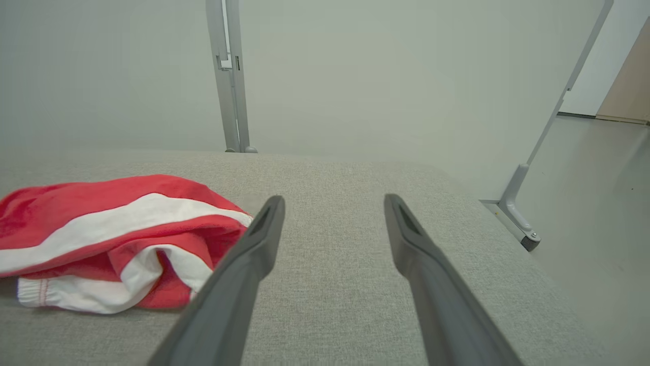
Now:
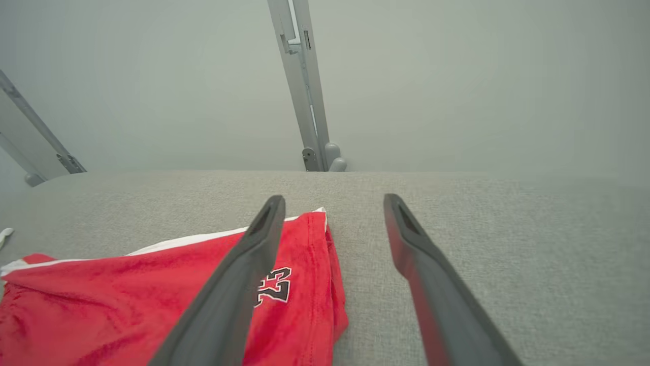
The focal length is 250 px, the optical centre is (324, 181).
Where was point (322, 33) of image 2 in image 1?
[249, 62]
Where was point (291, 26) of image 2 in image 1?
[225, 50]
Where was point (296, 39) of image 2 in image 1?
[228, 62]
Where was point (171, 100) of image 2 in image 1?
[97, 96]
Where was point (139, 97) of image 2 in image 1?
[60, 89]
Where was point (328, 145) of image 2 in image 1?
[248, 148]
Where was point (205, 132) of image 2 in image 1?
[129, 130]
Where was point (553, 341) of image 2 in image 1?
[371, 208]
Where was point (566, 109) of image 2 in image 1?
[405, 131]
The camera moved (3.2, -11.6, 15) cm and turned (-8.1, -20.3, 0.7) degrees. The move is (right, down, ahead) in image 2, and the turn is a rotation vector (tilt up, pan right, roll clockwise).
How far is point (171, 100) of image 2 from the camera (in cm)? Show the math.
In image 1: (97, 96)
Lens distortion: too large to triangulate
Depth ≈ 62.3 cm
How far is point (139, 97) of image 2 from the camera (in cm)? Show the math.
In image 1: (60, 89)
Lens distortion: too large to triangulate
Depth ≈ 63.5 cm
